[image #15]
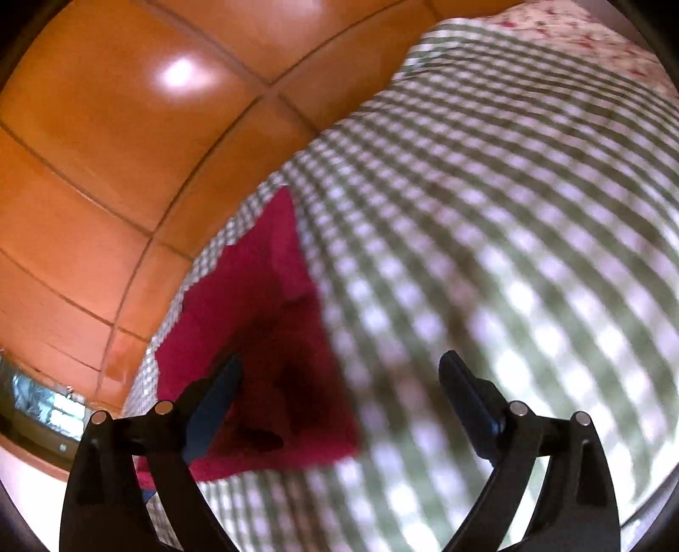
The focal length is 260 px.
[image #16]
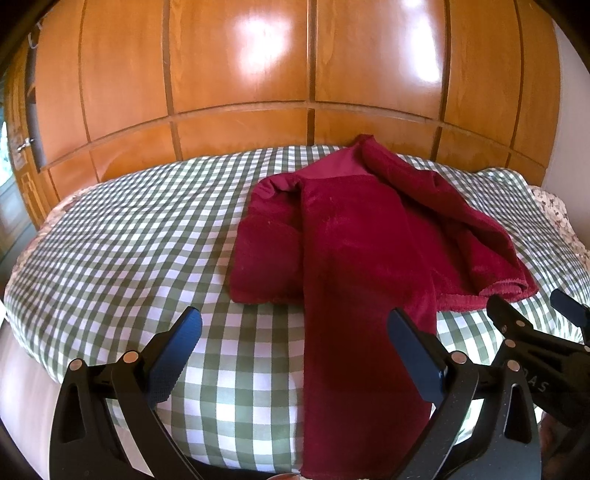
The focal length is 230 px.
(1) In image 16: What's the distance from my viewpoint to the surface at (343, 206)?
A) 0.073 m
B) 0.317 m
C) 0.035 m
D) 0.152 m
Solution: B
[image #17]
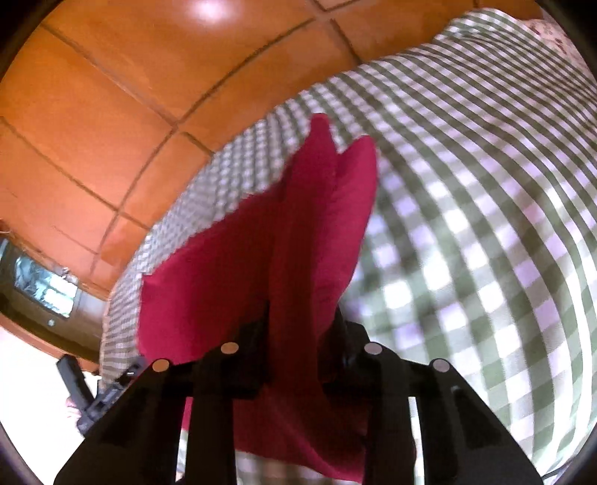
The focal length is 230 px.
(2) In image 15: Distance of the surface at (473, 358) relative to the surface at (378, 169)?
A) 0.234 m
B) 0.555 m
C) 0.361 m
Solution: A
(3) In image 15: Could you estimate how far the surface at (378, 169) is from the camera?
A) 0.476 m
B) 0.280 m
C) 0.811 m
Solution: B
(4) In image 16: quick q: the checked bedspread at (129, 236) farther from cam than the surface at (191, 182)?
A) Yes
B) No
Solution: B
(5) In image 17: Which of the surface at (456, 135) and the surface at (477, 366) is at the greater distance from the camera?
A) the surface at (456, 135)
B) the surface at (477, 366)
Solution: A
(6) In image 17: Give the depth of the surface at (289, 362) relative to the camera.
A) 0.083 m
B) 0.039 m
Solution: A
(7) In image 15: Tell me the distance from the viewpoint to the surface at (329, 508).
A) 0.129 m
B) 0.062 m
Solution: A
